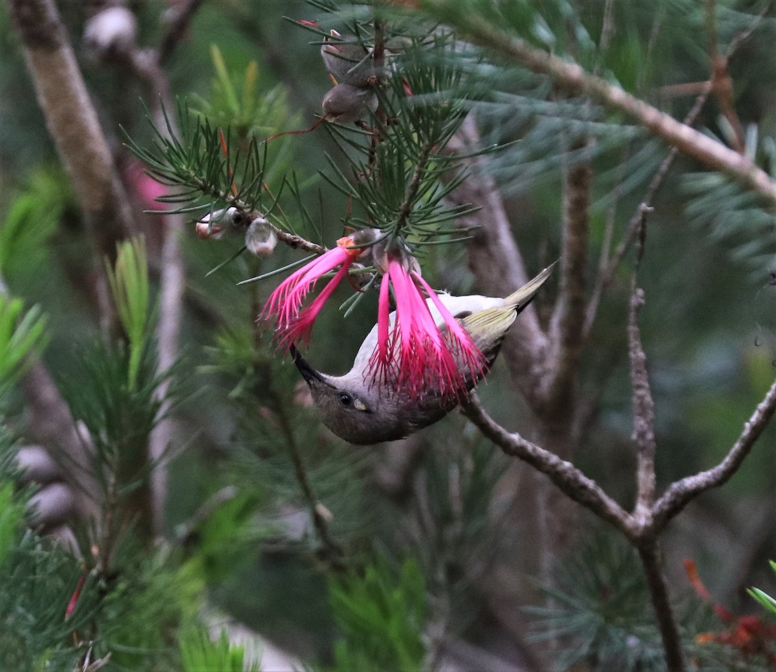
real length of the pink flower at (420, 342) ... 56 mm
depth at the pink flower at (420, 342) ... 456 mm
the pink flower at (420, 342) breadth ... 39 mm
